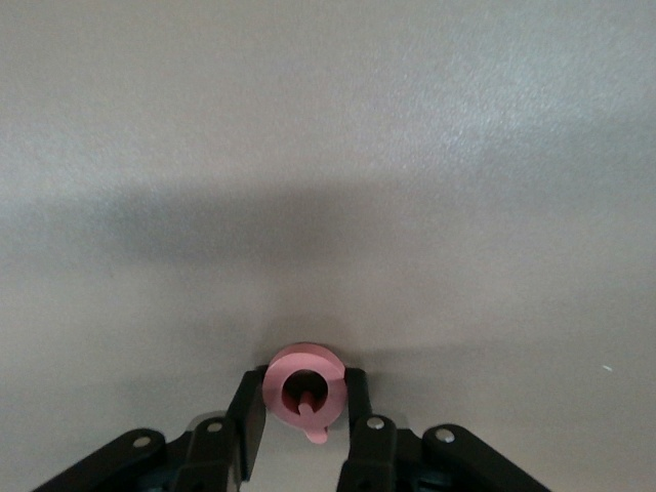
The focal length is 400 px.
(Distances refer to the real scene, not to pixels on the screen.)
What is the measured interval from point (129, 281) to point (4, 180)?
0.197 feet

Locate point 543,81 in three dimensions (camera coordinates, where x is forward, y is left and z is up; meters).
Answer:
(0.133, -0.072, 0.056)

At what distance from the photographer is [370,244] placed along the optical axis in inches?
5.80

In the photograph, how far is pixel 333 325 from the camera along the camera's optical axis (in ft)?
0.506

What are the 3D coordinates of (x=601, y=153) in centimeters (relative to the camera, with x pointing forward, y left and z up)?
(13.7, -9.4, 3.3)

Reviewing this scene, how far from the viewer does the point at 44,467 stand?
0.174 meters

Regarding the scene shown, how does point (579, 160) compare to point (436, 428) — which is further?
point (579, 160)

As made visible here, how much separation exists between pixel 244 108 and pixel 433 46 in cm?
6.8

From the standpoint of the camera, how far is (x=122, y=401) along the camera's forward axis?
0.544 ft

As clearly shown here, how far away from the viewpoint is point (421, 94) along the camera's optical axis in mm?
136

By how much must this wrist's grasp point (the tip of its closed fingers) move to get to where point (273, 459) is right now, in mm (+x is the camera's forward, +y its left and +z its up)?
(3, 14, -30)

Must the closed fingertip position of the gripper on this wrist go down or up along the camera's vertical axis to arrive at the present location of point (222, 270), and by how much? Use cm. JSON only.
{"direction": "up", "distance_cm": 5.1}

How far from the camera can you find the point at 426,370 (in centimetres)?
15.5

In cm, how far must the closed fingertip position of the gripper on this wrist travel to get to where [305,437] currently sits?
1.9

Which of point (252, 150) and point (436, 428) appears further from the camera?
point (252, 150)

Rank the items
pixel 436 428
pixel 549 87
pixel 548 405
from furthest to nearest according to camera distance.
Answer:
pixel 548 405 → pixel 549 87 → pixel 436 428

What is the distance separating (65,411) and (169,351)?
0.186 feet

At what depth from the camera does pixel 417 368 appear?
0.155m

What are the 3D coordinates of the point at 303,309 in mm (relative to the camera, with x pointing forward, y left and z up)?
(153, 10, -24)

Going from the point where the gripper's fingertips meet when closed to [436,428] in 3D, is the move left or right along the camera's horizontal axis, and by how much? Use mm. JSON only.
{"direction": "right", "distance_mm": 41}

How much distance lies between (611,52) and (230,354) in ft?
0.570

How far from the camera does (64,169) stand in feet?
0.486

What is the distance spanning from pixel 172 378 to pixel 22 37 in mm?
138

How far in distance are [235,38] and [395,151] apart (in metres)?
0.068

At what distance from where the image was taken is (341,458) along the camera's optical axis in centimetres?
16.5

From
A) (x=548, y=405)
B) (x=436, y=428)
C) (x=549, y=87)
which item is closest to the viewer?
(x=436, y=428)

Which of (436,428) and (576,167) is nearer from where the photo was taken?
(436,428)
